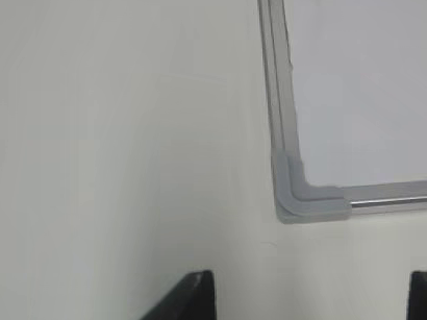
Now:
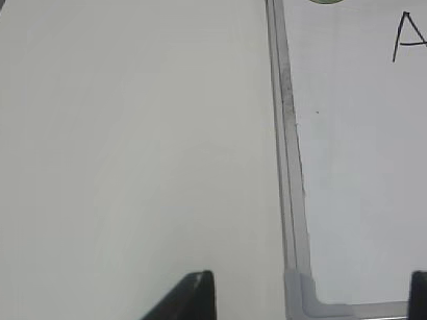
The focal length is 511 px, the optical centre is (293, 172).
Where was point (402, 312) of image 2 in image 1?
[394, 194]
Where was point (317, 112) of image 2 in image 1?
out of view
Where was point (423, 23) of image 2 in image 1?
out of view
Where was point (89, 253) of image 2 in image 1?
[58, 135]
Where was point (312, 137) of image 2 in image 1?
out of view
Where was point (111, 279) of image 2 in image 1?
[86, 163]
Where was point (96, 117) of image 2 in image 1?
out of view
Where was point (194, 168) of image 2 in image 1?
[166, 37]
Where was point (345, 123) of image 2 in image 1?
out of view
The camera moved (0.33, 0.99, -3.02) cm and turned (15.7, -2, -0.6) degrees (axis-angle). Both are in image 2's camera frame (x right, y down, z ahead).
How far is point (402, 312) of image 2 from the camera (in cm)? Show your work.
In image 1: (394, 194)
Lens distortion: small
Without the rotation = (394, 194) rotated by (-15.7, 2, 0.6) degrees = (418, 342)
Disparity in y = 342 - 312 = 30 px
Pixels from centre = 342 - 172 = 170 px
Depth = (focal length * move down - pixels from centre * move ahead) / disparity = (511 * 0.99 - 170 * (-3.02)) / 30 = (505.89 - (-513.4)) / 30 = 1019.29 / 30 = 34.0 cm
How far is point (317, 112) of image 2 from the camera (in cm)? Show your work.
In image 1: out of view, so can't triangulate
Estimated depth ≈ 46.6 cm
